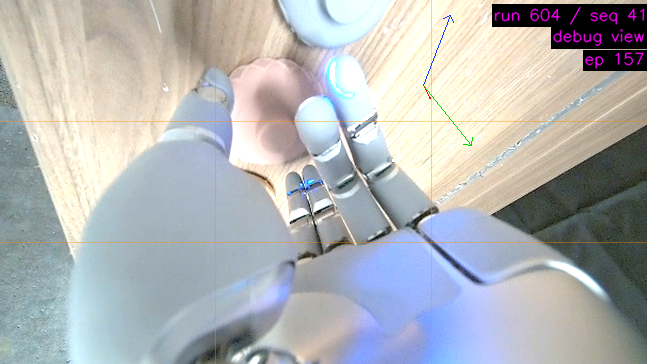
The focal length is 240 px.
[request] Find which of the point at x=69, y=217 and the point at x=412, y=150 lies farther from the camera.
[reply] The point at x=412, y=150, by depth.
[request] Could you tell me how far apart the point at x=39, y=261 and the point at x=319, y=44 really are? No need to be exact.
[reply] That's roughly 1103 mm.
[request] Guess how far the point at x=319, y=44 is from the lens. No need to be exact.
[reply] I'd estimate 131 mm.
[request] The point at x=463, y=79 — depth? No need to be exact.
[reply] Depth: 203 mm.
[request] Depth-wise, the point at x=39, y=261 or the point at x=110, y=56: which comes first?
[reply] I'd say the point at x=110, y=56.
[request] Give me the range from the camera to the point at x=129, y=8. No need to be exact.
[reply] It's about 104 mm away.
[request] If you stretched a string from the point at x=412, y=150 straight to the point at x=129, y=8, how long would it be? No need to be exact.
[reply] Estimated: 243 mm.
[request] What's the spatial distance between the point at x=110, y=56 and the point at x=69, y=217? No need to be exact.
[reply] About 148 mm.
